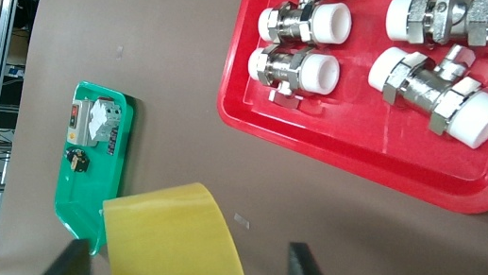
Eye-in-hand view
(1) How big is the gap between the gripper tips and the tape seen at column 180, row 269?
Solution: approx. 0.013 meters
